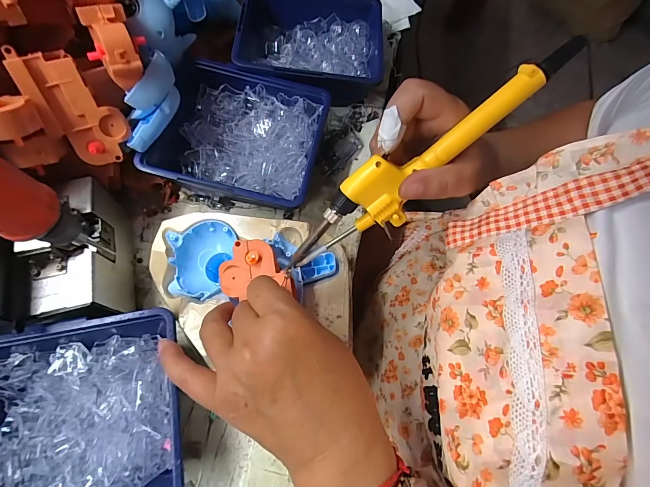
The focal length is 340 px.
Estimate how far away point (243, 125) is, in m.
0.338
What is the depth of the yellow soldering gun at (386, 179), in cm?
23.8
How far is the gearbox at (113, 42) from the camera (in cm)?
27.3
